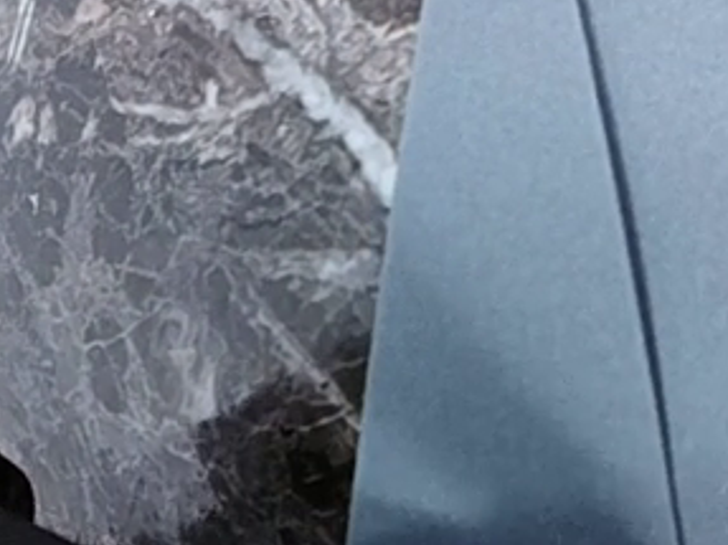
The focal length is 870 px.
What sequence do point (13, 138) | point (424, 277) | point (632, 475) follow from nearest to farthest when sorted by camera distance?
point (632, 475) → point (424, 277) → point (13, 138)

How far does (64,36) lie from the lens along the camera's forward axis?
17.7cm

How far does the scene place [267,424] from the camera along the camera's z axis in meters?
0.121

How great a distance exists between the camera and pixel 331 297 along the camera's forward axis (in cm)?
11.5

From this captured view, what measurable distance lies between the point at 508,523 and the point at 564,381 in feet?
0.057

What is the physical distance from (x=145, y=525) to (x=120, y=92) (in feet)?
0.258

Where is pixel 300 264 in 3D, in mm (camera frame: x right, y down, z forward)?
(-9, -1, 119)

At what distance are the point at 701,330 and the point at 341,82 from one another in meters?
0.061

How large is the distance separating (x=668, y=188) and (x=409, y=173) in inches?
1.37

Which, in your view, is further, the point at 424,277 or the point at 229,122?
the point at 229,122

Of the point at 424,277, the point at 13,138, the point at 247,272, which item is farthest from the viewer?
the point at 13,138

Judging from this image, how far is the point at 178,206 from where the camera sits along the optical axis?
0.140 metres

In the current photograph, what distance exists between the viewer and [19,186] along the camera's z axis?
0.185 metres

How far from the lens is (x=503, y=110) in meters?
0.098

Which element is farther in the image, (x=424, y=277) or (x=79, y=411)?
(x=79, y=411)

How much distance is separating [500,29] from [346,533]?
0.066m

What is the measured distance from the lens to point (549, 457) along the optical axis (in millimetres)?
89

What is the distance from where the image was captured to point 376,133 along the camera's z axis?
112 mm

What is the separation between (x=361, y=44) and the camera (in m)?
0.115

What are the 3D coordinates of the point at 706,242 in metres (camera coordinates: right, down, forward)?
(0.033, -0.003, 0.079)

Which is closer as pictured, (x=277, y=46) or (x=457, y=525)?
(x=457, y=525)

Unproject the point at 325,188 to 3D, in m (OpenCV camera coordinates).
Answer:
(-0.005, -0.011, 0.117)
